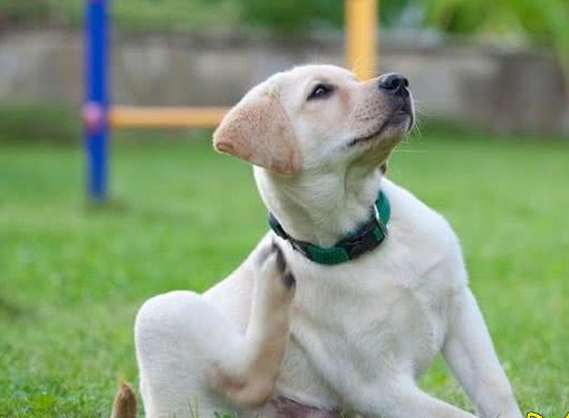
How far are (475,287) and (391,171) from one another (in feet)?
17.3

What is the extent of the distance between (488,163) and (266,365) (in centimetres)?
1730

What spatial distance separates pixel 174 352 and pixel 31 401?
0.72m

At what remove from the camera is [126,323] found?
11.0 metres

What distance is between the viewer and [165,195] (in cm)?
1989

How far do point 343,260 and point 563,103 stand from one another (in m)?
22.4

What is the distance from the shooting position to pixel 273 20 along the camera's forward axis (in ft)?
97.4

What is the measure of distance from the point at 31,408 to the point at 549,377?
6.18 ft

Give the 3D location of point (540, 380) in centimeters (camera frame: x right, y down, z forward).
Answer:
(75, 50, 853)

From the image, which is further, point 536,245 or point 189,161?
point 189,161

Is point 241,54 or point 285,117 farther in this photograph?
point 241,54

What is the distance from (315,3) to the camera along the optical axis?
29815 millimetres

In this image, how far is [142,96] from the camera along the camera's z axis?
27.7 metres

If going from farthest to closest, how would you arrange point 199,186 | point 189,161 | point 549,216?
1. point 189,161
2. point 199,186
3. point 549,216

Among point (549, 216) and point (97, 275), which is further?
point (549, 216)

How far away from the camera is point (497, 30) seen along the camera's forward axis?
3069 cm

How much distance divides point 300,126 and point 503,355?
2.91 meters

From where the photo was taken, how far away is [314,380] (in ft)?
22.4

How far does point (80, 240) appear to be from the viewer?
613 inches

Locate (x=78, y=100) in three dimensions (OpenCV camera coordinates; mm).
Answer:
(-1981, -1041, 27934)

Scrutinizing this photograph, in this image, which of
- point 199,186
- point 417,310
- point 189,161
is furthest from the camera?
point 189,161

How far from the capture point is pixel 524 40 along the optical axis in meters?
30.0

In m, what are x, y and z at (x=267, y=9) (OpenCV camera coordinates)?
(-0.18, -2.03, 29.52)
